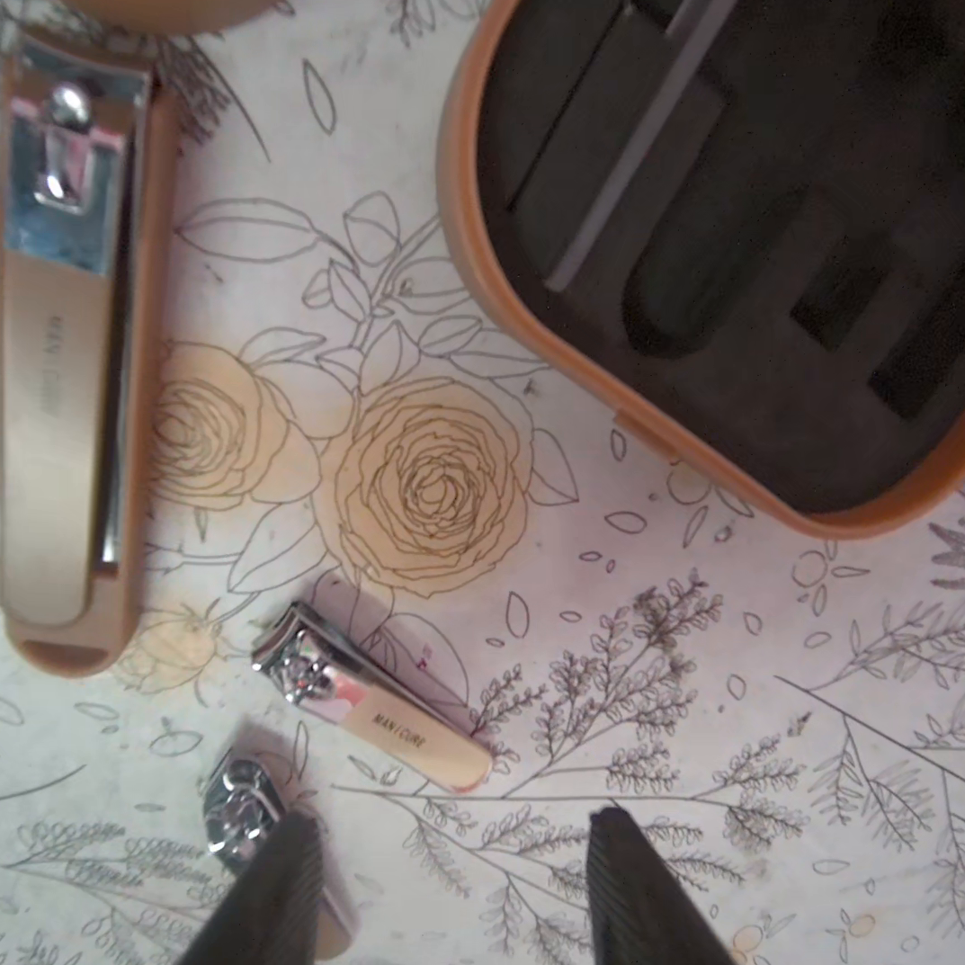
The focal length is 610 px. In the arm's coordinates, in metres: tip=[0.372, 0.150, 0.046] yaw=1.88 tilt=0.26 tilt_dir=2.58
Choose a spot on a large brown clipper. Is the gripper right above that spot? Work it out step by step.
Large brown clipper: at (69, 353)
Where the gripper would land: (426, 740)
Error right in the picture ≈ -0.051 m
Error up in the picture ≈ 0.071 m
Picture right, in the arm's axes = (cos(yaw), sin(yaw)) = (cos(1.88), sin(1.88)) = (-0.304, 0.953)
Picture up, in the arm's axes = (-sin(yaw), cos(yaw)) = (-0.953, -0.304)
Move = error right × picture right + error up × picture up = -0.051 × (-0.304, 0.953) + 0.071 × (-0.953, -0.304) = (-0.052, -0.070) m
Target = tip + move = (0.372, 0.150) + (-0.052, -0.070) = (0.320, 0.080) m
Distance to move = √((-0.052)² + (-0.070)²) = 0.087 m
Lined up (within 0.02 m)? 0.087 ≥ 0.02, so no
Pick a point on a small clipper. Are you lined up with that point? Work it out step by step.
Small clipper: at (372, 718)
Where the gripper would land: (426, 740)
Error right in the picture ≈ -0.011 m
Error up in the picture ≈ 0.008 m
Picture right, in the arm's axes = (cos(yaw), sin(yaw)) = (cos(1.88), sin(1.88)) = (-0.304, 0.953)
Picture up, in the arm's axes = (-sin(yaw), cos(yaw)) = (-0.953, -0.304)
Move = error right × picture right + error up × picture up = -0.011 × (-0.304, 0.953) + 0.008 × (-0.953, -0.304) = (-0.004, -0.013) m
Target = tip + move = (0.372, 0.150) + (-0.004, -0.013) = (0.368, 0.137) m
Distance to move = √((-0.004)² + (-0.013)²) = 0.014 m
Lined up (within 0.02 m)? 0.014 < 0.02, so yes
